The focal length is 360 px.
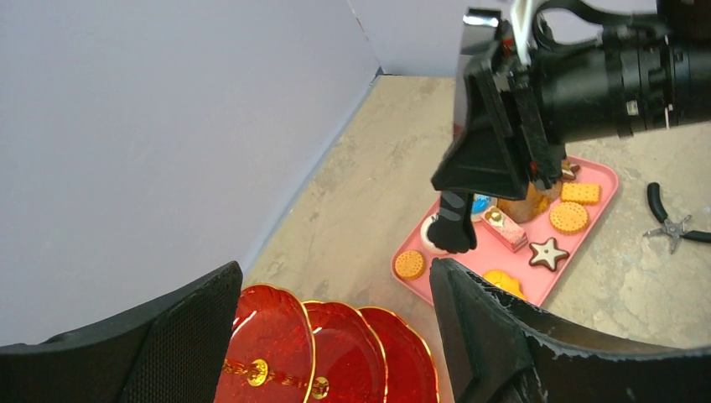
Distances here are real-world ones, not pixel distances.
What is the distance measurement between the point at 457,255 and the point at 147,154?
20.59 inches

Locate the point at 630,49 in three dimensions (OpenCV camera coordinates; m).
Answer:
(0.137, -0.078, 0.180)

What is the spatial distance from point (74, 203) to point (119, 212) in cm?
6.1

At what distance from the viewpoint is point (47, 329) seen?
538 mm

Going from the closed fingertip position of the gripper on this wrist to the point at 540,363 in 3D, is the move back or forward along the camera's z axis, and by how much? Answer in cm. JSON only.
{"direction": "back", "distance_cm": 8.0}

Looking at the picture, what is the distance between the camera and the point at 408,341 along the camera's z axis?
0.488 meters

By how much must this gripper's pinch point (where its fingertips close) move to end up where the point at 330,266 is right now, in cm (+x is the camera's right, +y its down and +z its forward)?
(-4.6, 8.6, 50.1)

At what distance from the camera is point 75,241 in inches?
21.27

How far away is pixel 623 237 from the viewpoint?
1.517 feet

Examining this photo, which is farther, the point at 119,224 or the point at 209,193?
the point at 209,193

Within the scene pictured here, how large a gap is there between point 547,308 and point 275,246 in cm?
50.3

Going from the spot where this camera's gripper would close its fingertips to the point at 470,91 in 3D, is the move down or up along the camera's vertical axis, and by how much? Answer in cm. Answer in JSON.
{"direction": "up", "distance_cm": 9.2}

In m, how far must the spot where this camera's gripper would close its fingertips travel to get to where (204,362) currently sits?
0.060

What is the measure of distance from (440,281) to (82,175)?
1.945ft

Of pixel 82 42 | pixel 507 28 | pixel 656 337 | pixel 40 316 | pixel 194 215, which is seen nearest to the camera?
pixel 507 28

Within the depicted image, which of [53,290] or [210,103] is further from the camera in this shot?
[210,103]

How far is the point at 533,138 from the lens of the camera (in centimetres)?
21.0

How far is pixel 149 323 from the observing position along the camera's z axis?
0.084m

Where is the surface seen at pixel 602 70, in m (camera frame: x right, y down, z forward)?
(0.127, -0.071, 0.187)

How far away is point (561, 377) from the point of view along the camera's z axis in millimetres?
61

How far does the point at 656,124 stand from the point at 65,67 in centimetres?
65.3

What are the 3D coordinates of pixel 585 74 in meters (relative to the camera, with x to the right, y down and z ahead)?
(0.121, -0.070, 0.191)

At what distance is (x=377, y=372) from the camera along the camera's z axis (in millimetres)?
371

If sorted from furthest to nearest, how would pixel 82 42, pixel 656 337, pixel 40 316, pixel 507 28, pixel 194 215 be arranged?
pixel 194 215, pixel 40 316, pixel 82 42, pixel 656 337, pixel 507 28

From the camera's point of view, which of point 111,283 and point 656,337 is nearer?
point 656,337

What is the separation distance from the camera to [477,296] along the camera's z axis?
0.104 meters

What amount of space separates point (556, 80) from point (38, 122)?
0.614 metres
